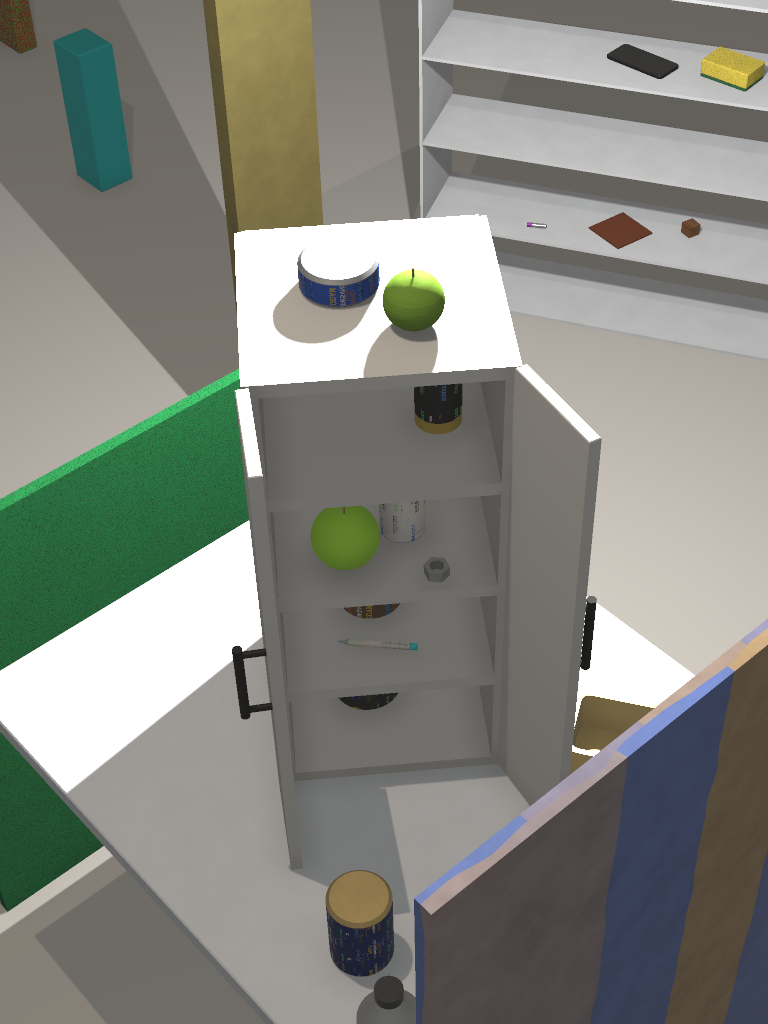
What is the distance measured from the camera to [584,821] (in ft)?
4.477

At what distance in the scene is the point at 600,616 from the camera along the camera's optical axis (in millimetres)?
2209

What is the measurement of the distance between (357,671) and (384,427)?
0.326 meters

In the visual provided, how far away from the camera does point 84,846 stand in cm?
273.1

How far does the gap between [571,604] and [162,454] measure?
0.874 meters

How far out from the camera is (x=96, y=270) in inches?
156.87

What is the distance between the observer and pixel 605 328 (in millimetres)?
3760

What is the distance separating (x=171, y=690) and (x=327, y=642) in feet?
0.939

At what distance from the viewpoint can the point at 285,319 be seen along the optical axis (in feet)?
5.415

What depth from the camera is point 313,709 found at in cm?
208.3

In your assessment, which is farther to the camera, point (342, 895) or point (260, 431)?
point (342, 895)

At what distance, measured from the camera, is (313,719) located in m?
2.071

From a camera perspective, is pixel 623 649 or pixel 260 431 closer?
pixel 260 431

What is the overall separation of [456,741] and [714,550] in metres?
1.350

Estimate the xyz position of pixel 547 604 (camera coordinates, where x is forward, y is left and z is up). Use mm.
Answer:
(1721, -175, -99)

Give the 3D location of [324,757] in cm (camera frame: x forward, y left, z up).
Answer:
(202.7, 7.5, -30.9)

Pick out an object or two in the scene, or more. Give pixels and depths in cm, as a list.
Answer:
- can [360,922]: 175.0 cm

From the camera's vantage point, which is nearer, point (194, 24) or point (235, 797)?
point (235, 797)
